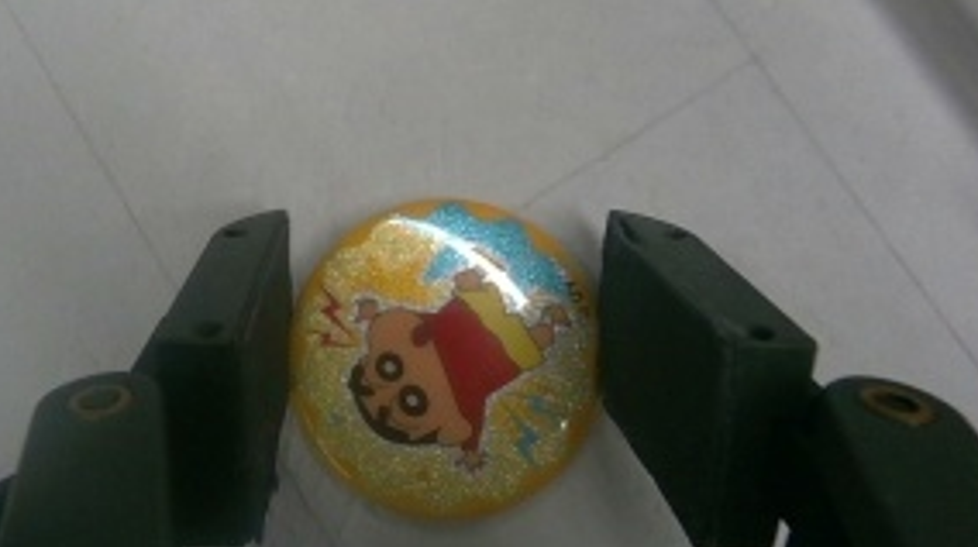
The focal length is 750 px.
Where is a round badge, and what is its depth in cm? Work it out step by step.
Pixel: (445, 393)
Edge pixels: (445, 201), (445, 514)
Size in the image = 514 - 201 = 313 px
True size ≈ 3.6 cm
Depth = focal length · true size / size in the image = 750 · 3.6 / 313 = 8.6 cm
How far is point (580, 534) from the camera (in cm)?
10.5
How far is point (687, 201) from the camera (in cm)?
11.1
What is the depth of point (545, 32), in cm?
11.4
